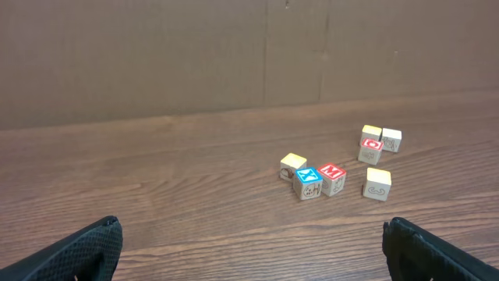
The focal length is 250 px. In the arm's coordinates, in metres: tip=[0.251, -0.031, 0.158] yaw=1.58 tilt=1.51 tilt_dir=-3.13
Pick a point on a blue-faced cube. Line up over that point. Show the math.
Blue-faced cube: pixel (309, 181)
Where the gripper would land: below the image
Error right in the image ~ 0.079 m
Error up in the image ~ 0.201 m
Image right, in the arm's axes = (cos(yaw), sin(yaw)) = (cos(1.58), sin(1.58)) = (-0.009, 1.000)
Image up, in the arm's axes = (-sin(yaw), cos(yaw)) = (-1.000, -0.009)
Move = error right * image right + error up * image up = 0.079 * (-0.009, 1.000) + 0.201 * (-1.000, -0.009) = (-0.202, 0.077) m
Goal = tip + move = (0.251, -0.031) + (-0.202, 0.077) = (0.049, 0.046) m
Distance to move = sqrt((-0.202)**2 + 0.077**2) = 0.216 m
Lined up before moving (within 0.02 m)? 0.216 >= 0.02, so no
